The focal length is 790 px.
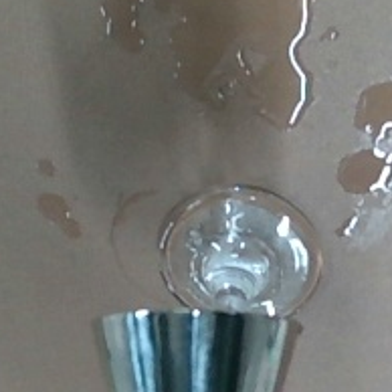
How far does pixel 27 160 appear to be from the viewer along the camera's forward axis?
1.049 feet

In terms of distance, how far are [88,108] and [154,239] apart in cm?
6.1

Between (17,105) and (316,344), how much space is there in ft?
0.53

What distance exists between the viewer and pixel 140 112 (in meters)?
0.30

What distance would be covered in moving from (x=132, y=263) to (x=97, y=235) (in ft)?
0.06

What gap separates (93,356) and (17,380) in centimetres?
4.7

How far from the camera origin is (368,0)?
265 millimetres

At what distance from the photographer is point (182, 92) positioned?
293 millimetres

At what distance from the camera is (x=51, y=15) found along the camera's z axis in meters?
0.29

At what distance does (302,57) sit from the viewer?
279mm

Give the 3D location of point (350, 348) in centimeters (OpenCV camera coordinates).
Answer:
(6.9, 6.8, 34.3)

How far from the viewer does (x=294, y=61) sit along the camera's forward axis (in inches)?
11.02

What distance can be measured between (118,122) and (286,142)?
6.3 cm

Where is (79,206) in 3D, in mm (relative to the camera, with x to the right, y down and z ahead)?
(-47, 5, 327)

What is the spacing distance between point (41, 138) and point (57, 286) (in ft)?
0.24

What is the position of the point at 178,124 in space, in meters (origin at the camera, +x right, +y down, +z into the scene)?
(-0.006, -0.026, 0.300)

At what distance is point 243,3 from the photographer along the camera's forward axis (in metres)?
0.27

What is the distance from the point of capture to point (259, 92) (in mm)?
288
